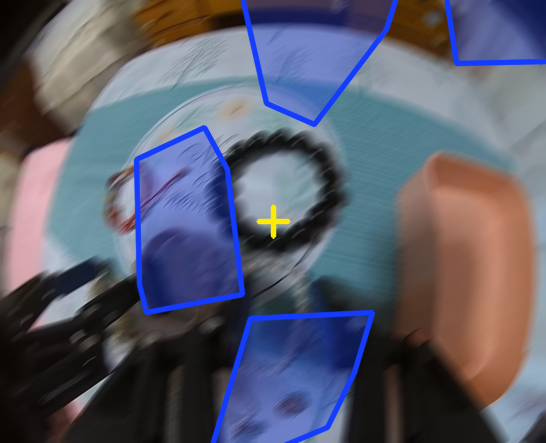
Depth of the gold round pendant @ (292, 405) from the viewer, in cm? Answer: About 10.1 centimeters.
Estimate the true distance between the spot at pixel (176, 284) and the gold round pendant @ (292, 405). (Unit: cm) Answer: About 11.1 centimeters.
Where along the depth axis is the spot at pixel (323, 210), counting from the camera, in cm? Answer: About 11.6 centimeters.
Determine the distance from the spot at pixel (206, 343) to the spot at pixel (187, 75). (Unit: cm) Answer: About 25.4 centimeters.
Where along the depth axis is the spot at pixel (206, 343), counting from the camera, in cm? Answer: About 6.5 centimeters.
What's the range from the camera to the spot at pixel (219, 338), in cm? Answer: About 7.1 centimeters.
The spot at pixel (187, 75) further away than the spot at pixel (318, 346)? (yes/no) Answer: Yes.
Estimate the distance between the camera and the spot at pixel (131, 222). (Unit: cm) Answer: About 13.5 centimeters.
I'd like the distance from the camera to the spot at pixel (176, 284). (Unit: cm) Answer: About 12.4 centimeters.
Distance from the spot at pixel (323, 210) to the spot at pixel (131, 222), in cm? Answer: About 14.4 centimeters.
